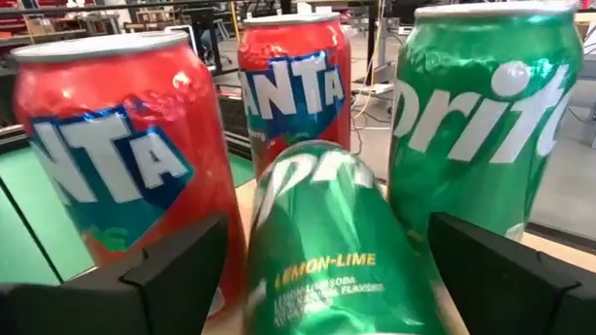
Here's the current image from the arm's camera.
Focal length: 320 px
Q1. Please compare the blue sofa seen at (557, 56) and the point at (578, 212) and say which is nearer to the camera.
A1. not in frame

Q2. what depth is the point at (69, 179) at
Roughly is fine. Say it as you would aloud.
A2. ten centimetres

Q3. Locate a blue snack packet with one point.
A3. not found

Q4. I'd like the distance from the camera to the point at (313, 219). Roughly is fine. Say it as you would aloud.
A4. nine centimetres

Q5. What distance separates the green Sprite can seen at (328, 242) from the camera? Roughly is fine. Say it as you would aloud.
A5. eight centimetres

